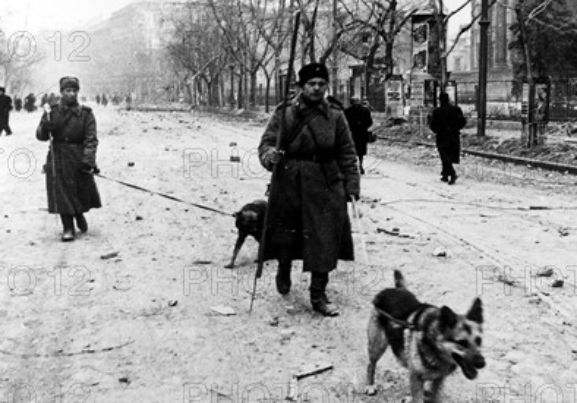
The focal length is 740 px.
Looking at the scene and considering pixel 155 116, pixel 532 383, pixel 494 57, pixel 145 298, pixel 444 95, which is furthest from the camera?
pixel 494 57

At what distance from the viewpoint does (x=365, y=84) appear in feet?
115

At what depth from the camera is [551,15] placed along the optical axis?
3716 cm

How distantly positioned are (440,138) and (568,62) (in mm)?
27219

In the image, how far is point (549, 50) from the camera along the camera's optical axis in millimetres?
38109

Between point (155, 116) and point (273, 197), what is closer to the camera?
point (273, 197)

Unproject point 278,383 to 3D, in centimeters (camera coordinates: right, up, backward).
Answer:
(-6, -118, -476)

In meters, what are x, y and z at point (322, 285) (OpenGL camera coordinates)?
(0.29, -0.70, -6.14)

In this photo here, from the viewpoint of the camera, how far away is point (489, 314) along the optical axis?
241 inches

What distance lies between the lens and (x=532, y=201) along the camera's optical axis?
12.3 meters

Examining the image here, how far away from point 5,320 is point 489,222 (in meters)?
6.61

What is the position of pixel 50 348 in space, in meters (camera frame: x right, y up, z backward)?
(-1.73, -1.07, -5.44)

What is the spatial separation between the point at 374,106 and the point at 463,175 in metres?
27.6

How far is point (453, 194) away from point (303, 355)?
8.36m

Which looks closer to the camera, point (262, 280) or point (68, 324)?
point (68, 324)

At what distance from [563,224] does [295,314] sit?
17.5ft

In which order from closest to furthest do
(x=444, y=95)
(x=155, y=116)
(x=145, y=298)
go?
(x=145, y=298) < (x=444, y=95) < (x=155, y=116)

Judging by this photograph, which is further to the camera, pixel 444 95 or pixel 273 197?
pixel 444 95

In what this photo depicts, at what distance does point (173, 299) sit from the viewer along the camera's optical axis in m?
6.56

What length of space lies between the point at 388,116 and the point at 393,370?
90.1 ft

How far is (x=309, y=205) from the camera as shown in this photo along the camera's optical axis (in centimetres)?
594

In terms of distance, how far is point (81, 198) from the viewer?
361 inches

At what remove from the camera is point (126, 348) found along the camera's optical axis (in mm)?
5410
